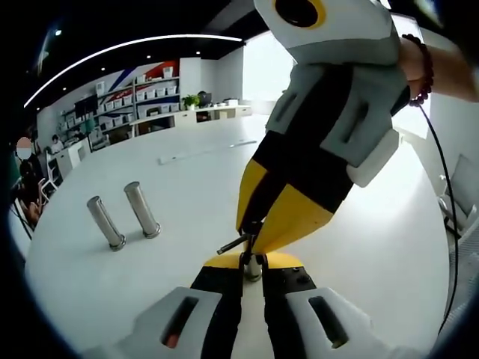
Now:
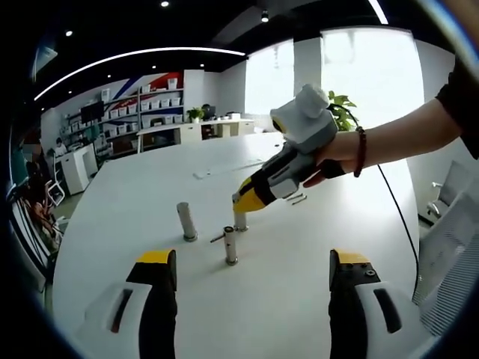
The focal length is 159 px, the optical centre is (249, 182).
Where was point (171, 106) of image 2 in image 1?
[167, 95]
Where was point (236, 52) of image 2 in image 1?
[233, 38]
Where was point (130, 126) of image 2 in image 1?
[126, 117]
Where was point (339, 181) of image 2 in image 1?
hidden
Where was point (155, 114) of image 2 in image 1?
[151, 104]
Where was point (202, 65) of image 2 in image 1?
[198, 52]
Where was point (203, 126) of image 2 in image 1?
[198, 113]
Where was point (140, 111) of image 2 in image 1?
[135, 101]
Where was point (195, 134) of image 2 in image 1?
[190, 121]
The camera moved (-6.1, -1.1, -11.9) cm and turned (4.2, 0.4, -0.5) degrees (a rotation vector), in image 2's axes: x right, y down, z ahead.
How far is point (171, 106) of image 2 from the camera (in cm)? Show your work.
Match in image 1: (167, 95)
Lens distortion: too large to triangulate
Depth by eye ≈ 409.8 cm
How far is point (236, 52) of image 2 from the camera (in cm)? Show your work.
Match in image 1: (233, 38)
Lens distortion: too large to triangulate
Depth by eye ≈ 321.4 cm
